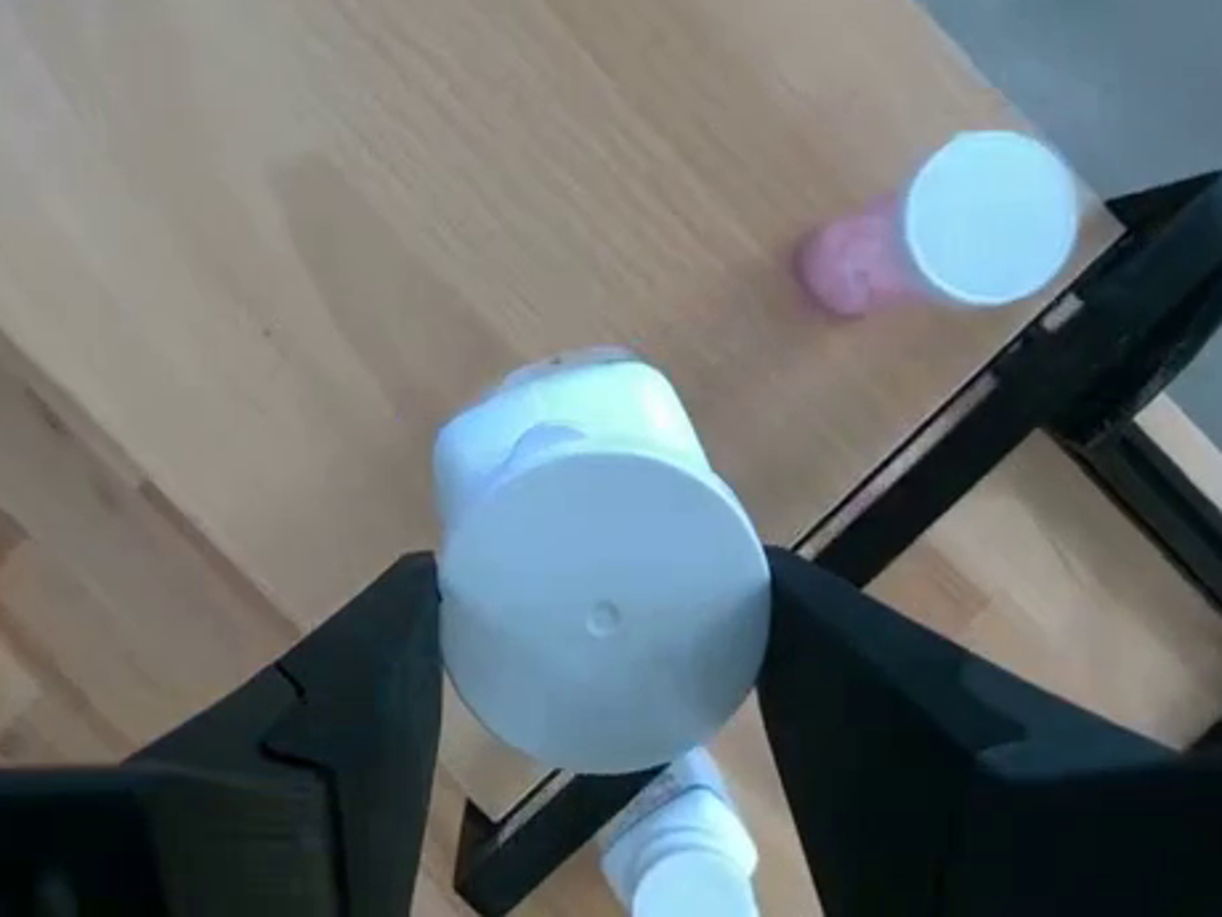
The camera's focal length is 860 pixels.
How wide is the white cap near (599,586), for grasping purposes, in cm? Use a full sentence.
Side to side, the width of the white cap near (599,586) is about 3.6 centimeters.
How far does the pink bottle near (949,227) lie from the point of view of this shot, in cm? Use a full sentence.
In this image, the depth of the pink bottle near (949,227) is roughly 12.9 centimeters.
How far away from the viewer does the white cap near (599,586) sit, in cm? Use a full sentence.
The white cap near (599,586) is at a depth of 9.7 centimeters.
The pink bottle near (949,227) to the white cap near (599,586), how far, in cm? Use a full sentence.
The straight-line distance between the pink bottle near (949,227) and the white cap near (599,586) is 8.1 centimeters.
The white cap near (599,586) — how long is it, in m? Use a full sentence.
A ruler laid along the white cap near (599,586) would read about 0.057 meters.
